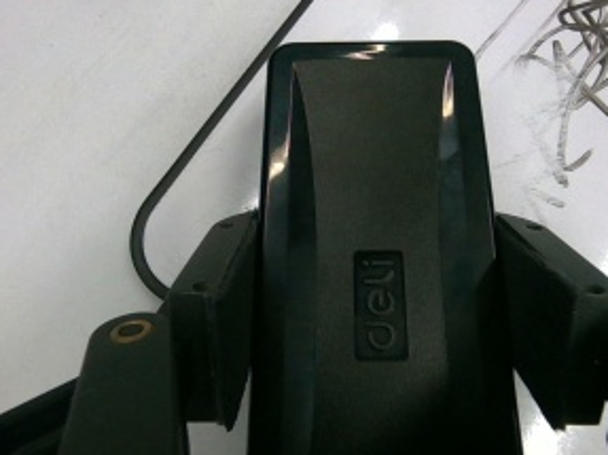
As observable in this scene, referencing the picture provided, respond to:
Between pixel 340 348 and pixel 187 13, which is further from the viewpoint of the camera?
pixel 187 13

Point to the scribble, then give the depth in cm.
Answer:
(589, 28), 13.6 cm

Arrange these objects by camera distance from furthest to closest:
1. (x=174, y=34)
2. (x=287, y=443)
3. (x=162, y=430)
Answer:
(x=174, y=34) > (x=287, y=443) > (x=162, y=430)

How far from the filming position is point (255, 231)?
0.087 m

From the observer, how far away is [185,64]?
0.499 feet

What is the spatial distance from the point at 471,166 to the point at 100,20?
0.140 meters

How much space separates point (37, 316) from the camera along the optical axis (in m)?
0.131

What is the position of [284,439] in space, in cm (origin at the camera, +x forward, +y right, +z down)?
(7.4, -0.3, 3.3)

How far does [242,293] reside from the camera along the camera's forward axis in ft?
0.251

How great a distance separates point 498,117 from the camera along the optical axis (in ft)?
0.428

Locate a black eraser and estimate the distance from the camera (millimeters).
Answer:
[373, 123], 89 millimeters

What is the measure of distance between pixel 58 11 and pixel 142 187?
78mm

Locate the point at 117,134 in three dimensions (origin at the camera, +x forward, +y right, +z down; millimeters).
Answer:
(146, -58, -29)

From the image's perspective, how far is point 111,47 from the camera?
0.157m

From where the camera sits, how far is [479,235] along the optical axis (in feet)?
0.268

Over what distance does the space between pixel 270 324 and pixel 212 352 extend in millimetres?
15

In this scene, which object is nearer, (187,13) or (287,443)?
(287,443)

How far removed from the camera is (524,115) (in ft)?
0.427

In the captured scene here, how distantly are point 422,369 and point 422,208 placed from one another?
0.093 feet
